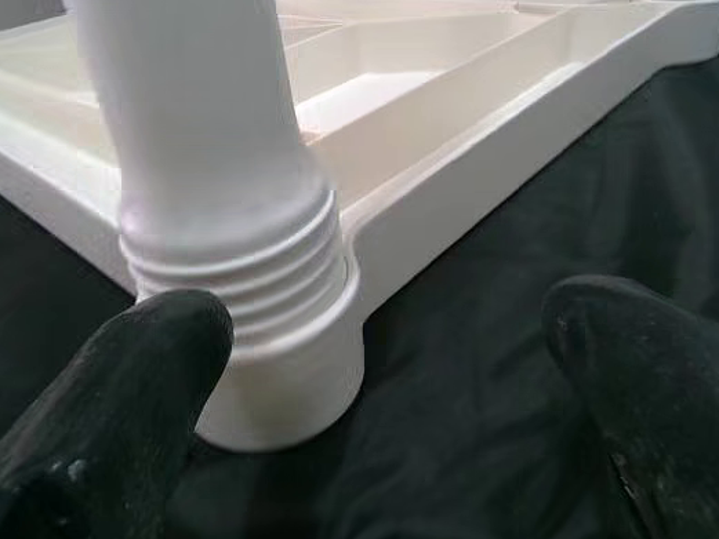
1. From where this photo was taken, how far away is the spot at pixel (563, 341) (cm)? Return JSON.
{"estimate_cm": 9.2}
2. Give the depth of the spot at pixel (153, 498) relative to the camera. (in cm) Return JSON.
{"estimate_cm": 6.8}
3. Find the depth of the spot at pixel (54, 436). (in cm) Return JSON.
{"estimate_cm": 5.8}
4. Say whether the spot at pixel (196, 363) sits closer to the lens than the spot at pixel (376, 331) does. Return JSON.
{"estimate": true}
